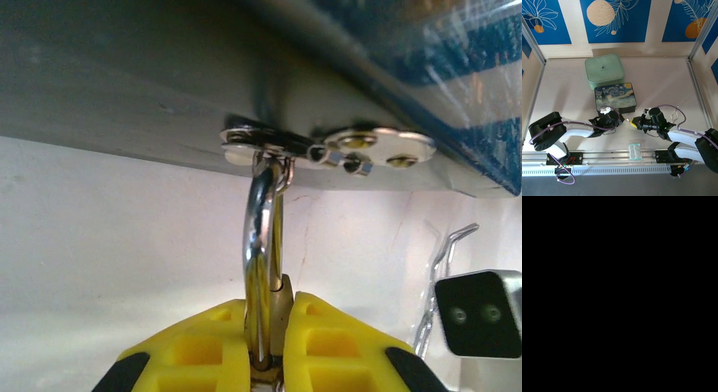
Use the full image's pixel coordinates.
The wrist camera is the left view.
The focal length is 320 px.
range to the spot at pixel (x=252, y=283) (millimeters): 62
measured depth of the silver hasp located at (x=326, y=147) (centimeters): 5.9
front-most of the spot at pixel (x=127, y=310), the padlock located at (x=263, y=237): padlock located at (x=263, y=237)
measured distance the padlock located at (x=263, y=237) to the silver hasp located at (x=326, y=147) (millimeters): 20
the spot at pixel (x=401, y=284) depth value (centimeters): 28.4
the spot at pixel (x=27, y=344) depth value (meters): 0.085
